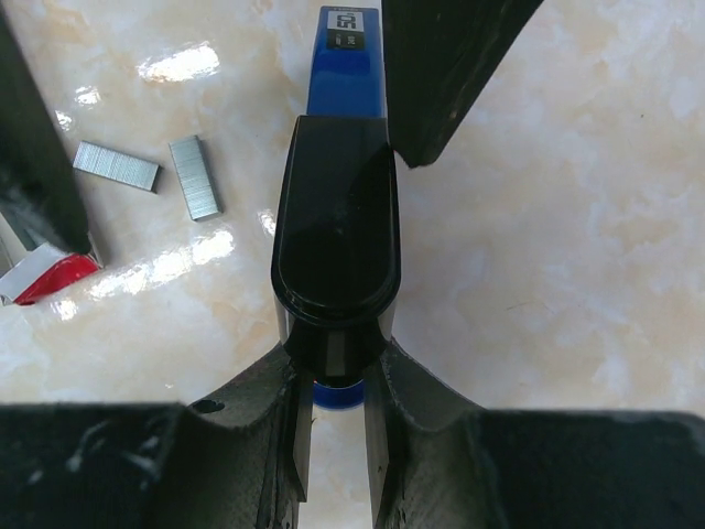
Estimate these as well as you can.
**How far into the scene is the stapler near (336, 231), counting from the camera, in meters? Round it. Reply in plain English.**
The range from the camera to the stapler near (336, 231) is 0.09 m.

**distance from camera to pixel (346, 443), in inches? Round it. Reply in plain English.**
From the lens, pixel (346, 443) is about 8 in away.

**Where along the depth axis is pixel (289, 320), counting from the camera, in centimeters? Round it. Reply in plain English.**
From the lens, pixel (289, 320) is about 9 cm away.

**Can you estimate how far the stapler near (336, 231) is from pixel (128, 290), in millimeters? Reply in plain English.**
The direct distance between pixel (128, 290) and the stapler near (336, 231) works out to 137 mm.

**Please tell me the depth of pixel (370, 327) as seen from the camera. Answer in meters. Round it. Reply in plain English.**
In camera coordinates, pixel (370, 327) has a depth of 0.09 m.

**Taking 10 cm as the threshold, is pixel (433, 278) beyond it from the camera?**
yes

